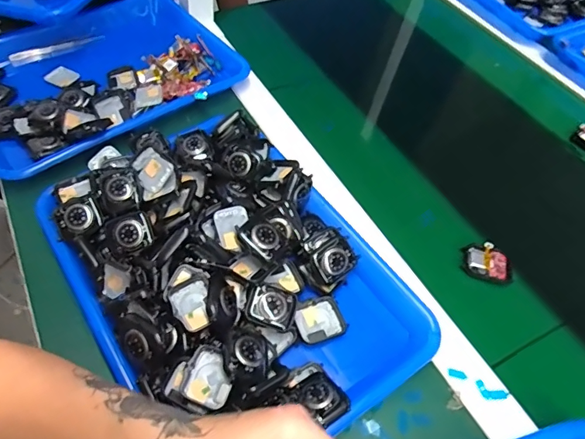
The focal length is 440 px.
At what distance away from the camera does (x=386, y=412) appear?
0.371 m

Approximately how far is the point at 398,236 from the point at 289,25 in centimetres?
45.4

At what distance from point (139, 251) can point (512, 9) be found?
0.704 meters

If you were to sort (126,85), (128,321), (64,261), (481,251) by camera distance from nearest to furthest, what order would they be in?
(128,321)
(64,261)
(481,251)
(126,85)

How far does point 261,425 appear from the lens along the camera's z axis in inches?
9.19

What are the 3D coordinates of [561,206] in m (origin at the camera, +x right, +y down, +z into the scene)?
(0.497, -0.024, 0.886)

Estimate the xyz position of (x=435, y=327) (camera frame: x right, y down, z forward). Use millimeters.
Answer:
(117, 90, 384)

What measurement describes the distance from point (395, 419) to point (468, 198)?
2.276ft

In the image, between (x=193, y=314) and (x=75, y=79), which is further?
(x=75, y=79)

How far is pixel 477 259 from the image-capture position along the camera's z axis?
0.465 meters

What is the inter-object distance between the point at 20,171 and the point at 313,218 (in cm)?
30.4

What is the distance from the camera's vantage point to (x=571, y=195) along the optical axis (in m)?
0.874

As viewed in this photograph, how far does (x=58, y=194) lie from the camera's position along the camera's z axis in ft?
1.347

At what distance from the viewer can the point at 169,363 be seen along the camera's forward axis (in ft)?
1.115

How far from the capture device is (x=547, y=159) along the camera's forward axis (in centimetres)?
88.2

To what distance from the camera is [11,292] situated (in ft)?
3.298

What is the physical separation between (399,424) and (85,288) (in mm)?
294

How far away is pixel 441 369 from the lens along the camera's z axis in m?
0.396

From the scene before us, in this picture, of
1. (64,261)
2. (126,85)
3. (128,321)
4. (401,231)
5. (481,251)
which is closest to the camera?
(128,321)

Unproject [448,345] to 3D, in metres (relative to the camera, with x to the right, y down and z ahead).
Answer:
(0.138, 0.113, 0.416)

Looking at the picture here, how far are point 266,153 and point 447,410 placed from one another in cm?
28.6

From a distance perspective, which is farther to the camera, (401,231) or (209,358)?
(401,231)
